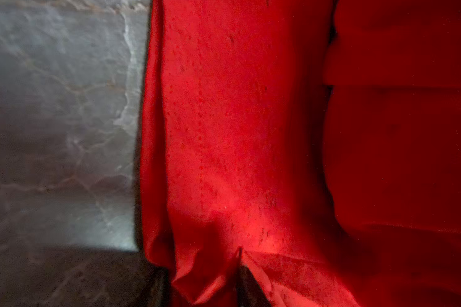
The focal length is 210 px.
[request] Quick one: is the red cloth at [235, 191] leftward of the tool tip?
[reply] No.
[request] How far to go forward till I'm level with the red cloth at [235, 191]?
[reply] 3.4 cm.
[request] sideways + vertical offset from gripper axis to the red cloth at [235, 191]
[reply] Right 2.0 cm, then up 2.1 cm.
